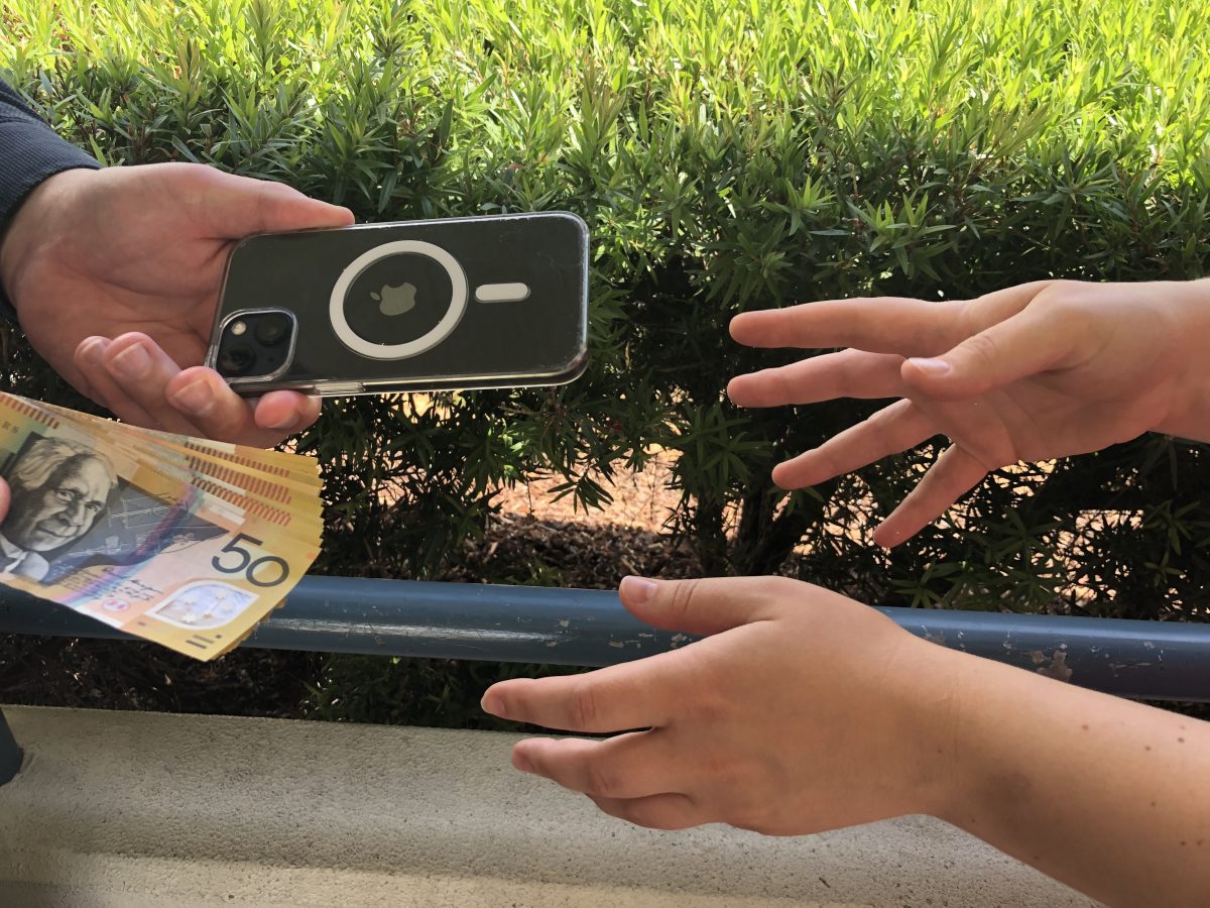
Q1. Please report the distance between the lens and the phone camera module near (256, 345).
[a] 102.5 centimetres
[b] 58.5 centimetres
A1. b

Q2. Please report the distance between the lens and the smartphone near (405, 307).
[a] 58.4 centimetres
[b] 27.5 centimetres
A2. a

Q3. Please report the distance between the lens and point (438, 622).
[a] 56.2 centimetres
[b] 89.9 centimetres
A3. a

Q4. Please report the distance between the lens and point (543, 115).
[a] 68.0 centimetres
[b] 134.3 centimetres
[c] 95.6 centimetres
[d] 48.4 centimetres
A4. a

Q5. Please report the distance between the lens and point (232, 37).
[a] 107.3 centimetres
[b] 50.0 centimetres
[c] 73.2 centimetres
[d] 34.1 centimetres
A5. c

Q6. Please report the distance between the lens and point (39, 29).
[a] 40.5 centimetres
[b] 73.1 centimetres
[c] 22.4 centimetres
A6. b

